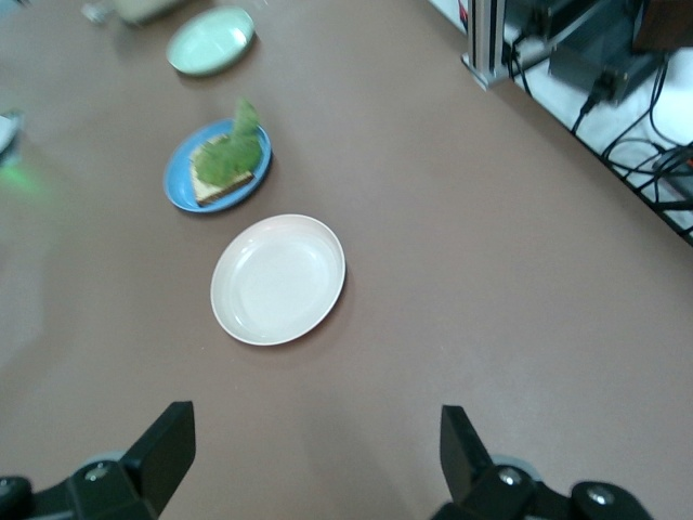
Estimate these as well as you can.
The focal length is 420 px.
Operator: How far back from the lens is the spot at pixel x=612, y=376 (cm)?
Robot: 43.9 cm.
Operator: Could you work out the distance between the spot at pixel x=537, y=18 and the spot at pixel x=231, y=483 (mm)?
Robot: 795 mm.
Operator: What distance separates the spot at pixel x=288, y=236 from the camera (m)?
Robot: 0.621 m.
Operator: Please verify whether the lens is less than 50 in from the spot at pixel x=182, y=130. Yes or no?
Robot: Yes.
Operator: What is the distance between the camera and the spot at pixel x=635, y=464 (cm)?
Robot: 40.0 cm.
